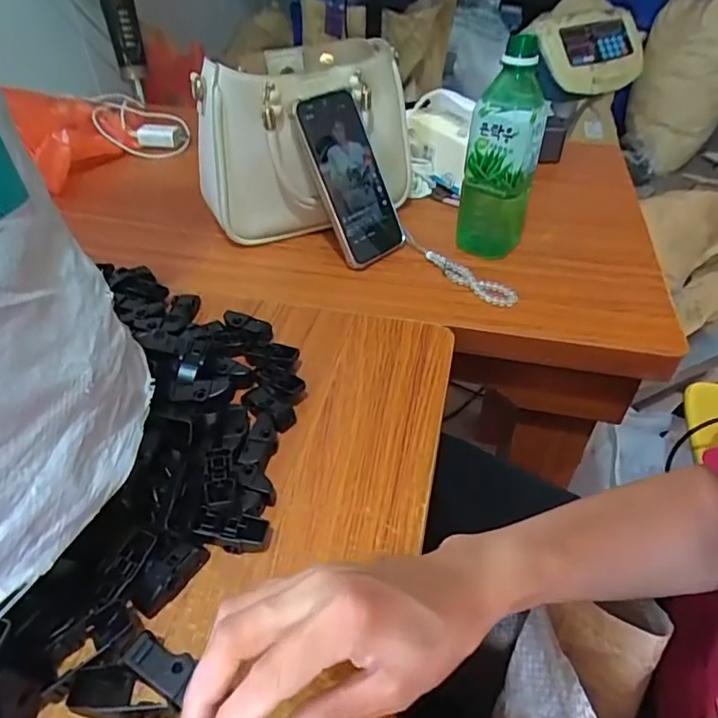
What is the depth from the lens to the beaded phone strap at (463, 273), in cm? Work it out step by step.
Edge pixels: (406, 240), (517, 303)
Real span across the view ≈ 13.1 cm
Span in the image = √((517 - 406)² + (303 - 240)²) = 128 px
Focal length ≈ 540 px
Depth = focal length × real span / span in the image = 540 × 13.1 / 128 = 55.3 cm
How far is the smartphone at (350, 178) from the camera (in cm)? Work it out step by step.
Edge pixels: (317, 95), (379, 260)
Real span across the view ≈ 18.4 cm
Span in the image = √((379 - 317)² + (260 - 95)²) = 176 px
Depth = focal length × real span / span in the image = 540 × 18.4 / 176 = 56.5 cm
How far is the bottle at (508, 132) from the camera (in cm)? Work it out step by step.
Edge pixels: (529, 33), (478, 257)
Real span across the view ≈ 22.7 cm
Span in the image = √((529 - 478)² + (257 - 33)²) = 230 px
Depth = focal length × real span / span in the image = 540 × 22.7 / 230 = 53.3 cm
